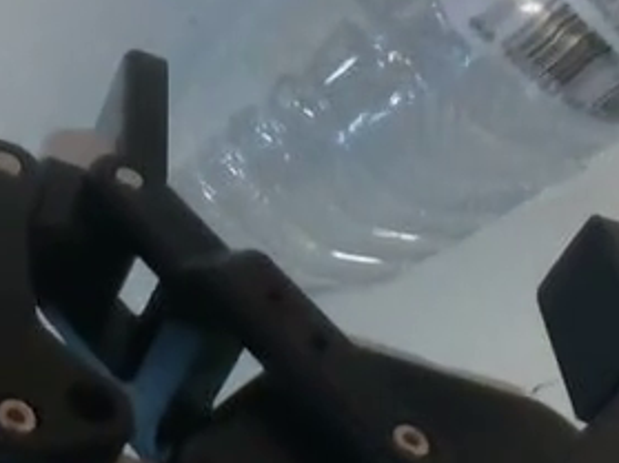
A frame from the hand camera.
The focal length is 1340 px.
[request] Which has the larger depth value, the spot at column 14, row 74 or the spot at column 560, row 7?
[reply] The spot at column 14, row 74 is further.
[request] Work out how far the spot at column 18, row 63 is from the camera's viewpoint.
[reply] That's 35.8 centimeters.
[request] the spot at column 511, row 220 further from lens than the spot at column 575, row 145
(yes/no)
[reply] yes
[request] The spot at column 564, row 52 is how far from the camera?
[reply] About 22.5 centimeters.
